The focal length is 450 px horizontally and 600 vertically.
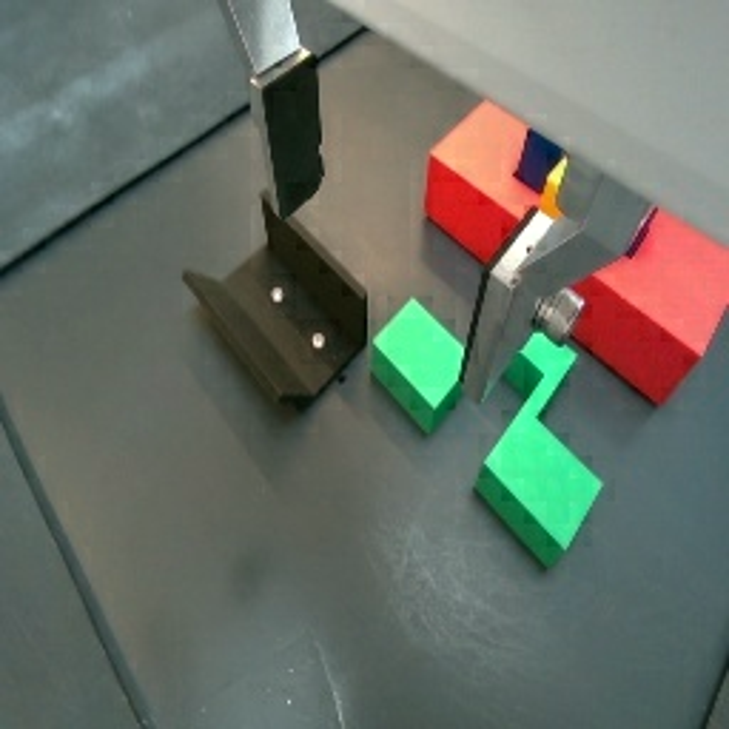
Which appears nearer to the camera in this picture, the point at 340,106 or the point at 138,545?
the point at 138,545

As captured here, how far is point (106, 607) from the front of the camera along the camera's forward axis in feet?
0.902

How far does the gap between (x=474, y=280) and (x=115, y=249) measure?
0.326m

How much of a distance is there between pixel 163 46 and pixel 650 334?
48.2cm

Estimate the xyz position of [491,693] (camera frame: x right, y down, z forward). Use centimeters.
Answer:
(7.8, 14.3, 25.4)

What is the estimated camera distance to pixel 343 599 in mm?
277

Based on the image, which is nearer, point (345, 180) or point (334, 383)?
point (334, 383)

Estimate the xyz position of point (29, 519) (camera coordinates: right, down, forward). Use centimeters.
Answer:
(-21.4, 7.6, 28.8)

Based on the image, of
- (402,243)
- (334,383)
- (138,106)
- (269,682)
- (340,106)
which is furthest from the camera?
(340,106)

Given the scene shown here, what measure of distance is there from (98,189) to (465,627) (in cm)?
42.7

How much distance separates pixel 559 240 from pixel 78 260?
0.427 meters

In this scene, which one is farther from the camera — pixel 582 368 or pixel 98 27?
pixel 98 27

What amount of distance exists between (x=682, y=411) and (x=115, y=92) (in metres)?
0.538

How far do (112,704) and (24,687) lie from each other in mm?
43

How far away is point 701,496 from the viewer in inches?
11.93

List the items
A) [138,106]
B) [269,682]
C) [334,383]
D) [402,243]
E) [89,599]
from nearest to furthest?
[269,682] → [89,599] → [334,383] → [402,243] → [138,106]

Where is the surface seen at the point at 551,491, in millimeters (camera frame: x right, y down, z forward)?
(121, 59, 275)

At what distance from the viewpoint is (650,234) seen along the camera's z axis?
1.098 feet

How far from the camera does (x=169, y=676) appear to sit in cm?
25.9

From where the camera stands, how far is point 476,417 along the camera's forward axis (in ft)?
1.086

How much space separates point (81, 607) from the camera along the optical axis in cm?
26.9

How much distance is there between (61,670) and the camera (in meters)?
0.242

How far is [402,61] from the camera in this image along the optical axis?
1.755 ft
